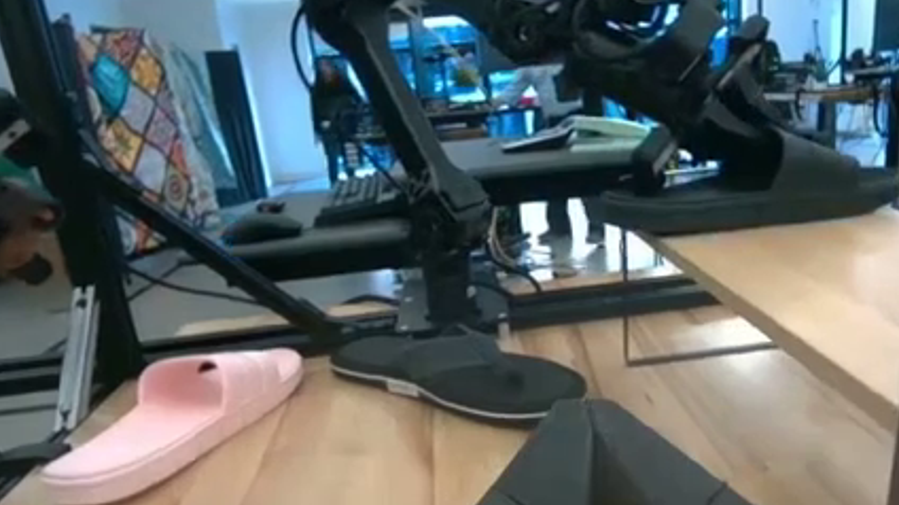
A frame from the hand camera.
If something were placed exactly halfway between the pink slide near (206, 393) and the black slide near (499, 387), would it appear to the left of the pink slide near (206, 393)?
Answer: no
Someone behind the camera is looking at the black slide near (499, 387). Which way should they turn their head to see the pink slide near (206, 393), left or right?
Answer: left
